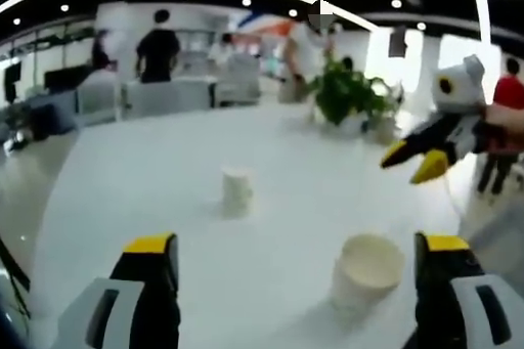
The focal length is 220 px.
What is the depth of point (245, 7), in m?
4.711
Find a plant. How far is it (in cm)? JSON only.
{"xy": [344, 91], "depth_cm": 78.4}
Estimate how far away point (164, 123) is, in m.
0.892
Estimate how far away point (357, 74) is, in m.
0.864
